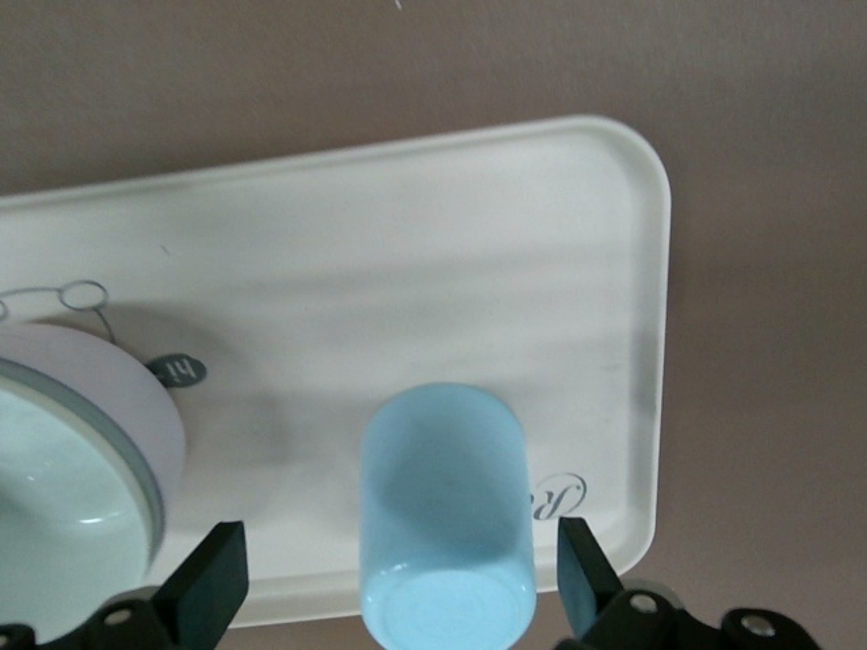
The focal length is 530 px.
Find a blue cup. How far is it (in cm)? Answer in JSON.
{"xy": [447, 513], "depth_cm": 16.4}
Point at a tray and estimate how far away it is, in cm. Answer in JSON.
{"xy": [407, 259], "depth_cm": 20.1}
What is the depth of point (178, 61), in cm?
17.3
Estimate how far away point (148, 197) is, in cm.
18.9
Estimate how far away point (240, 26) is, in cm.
16.9
